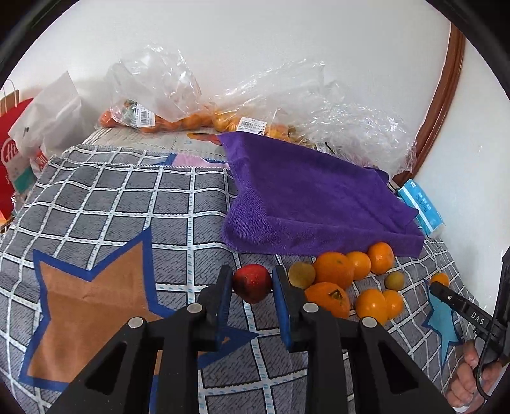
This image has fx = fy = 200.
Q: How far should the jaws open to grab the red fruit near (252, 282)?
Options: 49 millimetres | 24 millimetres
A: 24 millimetres
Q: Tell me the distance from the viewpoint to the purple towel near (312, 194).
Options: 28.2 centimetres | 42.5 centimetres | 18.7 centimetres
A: 28.2 centimetres
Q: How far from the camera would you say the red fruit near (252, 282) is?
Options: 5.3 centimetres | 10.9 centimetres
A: 10.9 centimetres
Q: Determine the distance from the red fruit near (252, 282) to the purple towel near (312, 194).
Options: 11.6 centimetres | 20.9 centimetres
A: 20.9 centimetres
